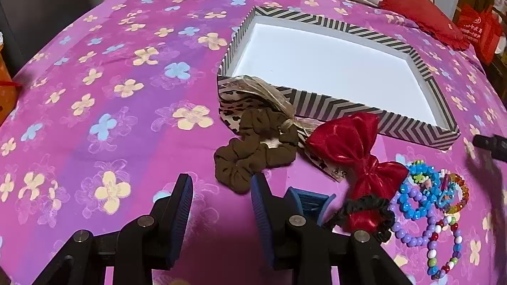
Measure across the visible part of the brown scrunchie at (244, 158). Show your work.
True span: about 7.8 cm
Opposite edges: (231, 189), (284, 114)
Span in pixels = sqrt((284 - 231)^2 + (189 - 114)^2) = 92 px
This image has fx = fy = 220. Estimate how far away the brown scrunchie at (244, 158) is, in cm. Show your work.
Depth = focal length * true span / span in pixels = 220 * 7.8 / 92 = 18.7 cm
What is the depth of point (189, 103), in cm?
25.1
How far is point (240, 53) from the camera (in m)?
0.30
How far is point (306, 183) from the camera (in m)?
0.18
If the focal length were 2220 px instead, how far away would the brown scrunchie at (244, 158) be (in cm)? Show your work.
Depth = focal length * true span / span in pixels = 2220 * 7.8 / 92 = 188.2 cm
